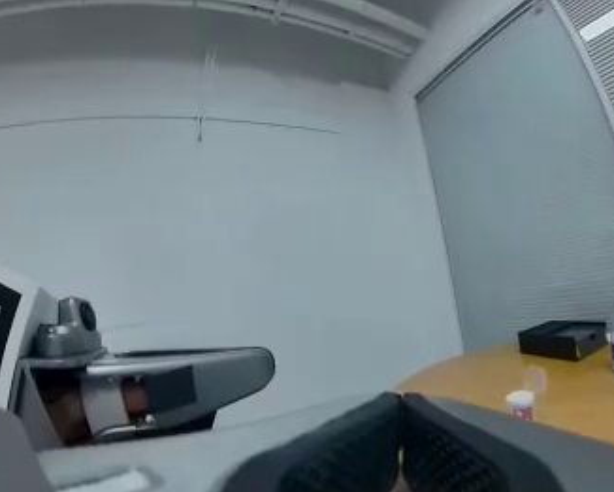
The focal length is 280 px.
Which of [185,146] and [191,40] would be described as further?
[191,40]

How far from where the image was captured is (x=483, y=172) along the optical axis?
1.30m

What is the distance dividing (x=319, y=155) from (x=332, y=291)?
848 millimetres

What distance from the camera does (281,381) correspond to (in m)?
1.39

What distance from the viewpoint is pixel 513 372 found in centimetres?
65.7

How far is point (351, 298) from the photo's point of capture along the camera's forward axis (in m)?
1.57

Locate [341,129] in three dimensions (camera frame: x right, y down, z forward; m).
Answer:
(0.208, -0.801, 1.876)

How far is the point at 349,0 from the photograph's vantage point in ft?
4.67

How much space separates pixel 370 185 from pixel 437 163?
0.47 metres

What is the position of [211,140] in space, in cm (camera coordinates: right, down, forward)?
(-56.1, -58.9, 163.1)

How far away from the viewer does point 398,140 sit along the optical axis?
1980 millimetres

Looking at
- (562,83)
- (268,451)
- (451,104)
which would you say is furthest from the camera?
(451,104)

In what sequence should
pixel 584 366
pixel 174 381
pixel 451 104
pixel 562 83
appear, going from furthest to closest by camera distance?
pixel 451 104 > pixel 562 83 > pixel 584 366 > pixel 174 381

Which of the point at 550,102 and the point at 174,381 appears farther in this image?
the point at 550,102

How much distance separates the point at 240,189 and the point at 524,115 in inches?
60.17

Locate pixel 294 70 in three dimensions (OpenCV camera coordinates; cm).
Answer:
(-14.9, -124.5, 191.4)

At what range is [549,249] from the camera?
0.95 meters

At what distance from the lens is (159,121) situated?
157.8 centimetres

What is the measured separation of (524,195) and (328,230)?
108.0cm

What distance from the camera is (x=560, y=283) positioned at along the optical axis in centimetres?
89.5

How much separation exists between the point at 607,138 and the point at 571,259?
54.1 centimetres

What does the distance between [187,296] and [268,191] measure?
27.24 inches
